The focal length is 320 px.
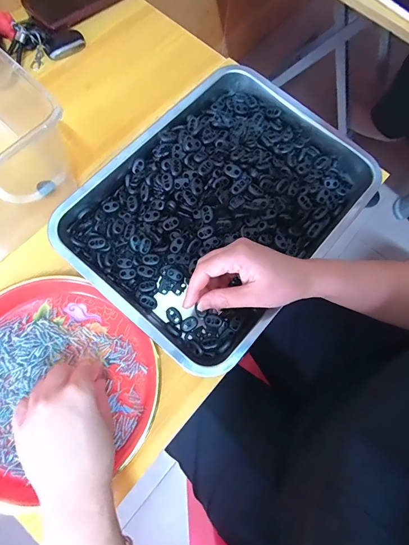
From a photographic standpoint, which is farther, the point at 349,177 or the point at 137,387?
the point at 349,177

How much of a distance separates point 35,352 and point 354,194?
1.453ft

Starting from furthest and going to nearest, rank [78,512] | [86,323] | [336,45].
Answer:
1. [336,45]
2. [86,323]
3. [78,512]

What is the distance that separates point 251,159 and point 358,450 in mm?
315

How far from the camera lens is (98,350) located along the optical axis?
1.196ft

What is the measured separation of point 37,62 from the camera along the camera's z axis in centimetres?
50.4

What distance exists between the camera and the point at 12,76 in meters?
0.497

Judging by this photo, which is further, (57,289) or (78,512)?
(57,289)

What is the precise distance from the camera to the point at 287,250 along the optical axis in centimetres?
38.9

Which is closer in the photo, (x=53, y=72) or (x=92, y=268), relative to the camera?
(x=92, y=268)

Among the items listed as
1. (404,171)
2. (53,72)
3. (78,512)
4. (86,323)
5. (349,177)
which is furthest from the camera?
(404,171)

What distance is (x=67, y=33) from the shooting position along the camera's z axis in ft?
1.701

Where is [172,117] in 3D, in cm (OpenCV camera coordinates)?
(-4.3, -20.9, 43.6)

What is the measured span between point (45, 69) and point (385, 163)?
1.135 m

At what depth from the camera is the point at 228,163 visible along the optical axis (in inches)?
15.38

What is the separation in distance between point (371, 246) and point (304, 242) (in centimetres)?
78.4

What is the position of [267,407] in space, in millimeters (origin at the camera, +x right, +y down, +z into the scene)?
(83, 179, 430)

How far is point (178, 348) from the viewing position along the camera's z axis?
1.115 ft

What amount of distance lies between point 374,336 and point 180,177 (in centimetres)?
32.6

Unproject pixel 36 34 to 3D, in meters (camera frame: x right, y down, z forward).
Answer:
(-0.256, -0.362, 0.491)

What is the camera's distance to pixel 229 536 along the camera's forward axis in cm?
40.5

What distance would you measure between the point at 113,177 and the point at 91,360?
228 mm

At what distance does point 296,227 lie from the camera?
409mm
